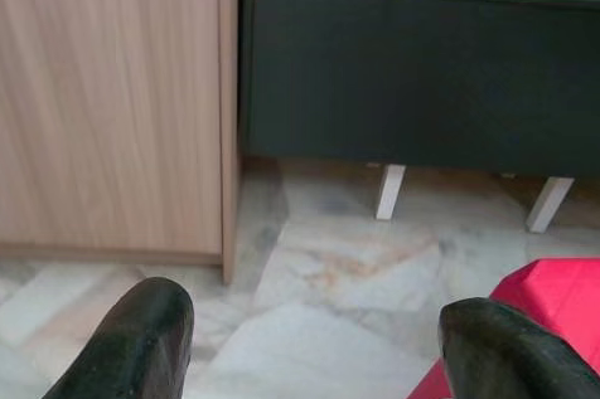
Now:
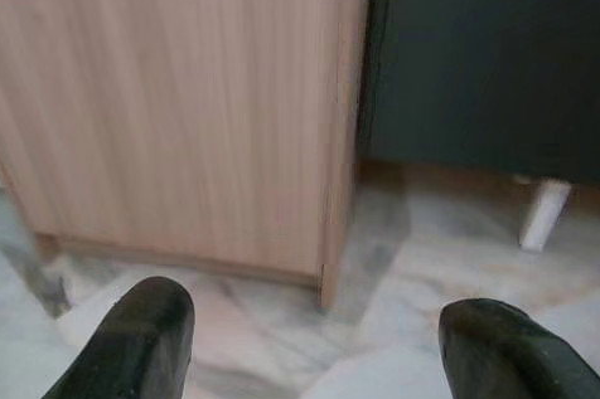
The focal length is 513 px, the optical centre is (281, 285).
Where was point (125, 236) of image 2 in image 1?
[43, 236]
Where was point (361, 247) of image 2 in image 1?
[250, 229]
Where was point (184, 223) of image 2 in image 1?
[99, 220]
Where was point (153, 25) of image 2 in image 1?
[66, 56]
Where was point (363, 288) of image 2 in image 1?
[256, 263]
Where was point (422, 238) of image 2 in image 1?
[299, 218]
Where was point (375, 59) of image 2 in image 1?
[248, 76]
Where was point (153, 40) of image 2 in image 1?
[66, 68]
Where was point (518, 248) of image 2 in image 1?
[374, 219]
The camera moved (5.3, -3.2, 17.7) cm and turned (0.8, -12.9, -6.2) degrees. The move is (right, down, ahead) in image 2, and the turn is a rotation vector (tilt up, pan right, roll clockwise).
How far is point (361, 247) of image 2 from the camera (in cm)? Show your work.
Match in image 1: (250, 229)
Lens distortion: small
Corrected for the turn = (250, 229) rotated by (-0.8, 12.9, 6.2) degrees = (372, 239)
Shift in x = 372 - 361 = 11 px
Pixels from centre = 372 - 281 = 91 px
Depth = (focal length * move right - pixels from centre * move ahead) / shift = (513 * 5.3 - 91 * 17.7) / 11 = (2718.9 - 1610.7) / 11 = 1108.2 / 11 = 100.7 cm
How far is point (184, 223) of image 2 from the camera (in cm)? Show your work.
Match in image 1: (99, 220)
Lens distortion: small
Corrected for the turn = (99, 220) rotated by (-0.8, 12.9, 6.2) degrees = (228, 218)
Shift in x = 228 - 184 = 44 px
Pixels from centre = 228 - 281 = -53 px
Depth = (focal length * move right - pixels from centre * move ahead) / shift = (513 * 5.3 - (-53) * 17.7) / 44 = (2718.9 - (-938.1)) / 44 = 3657 / 44 = 83.1 cm
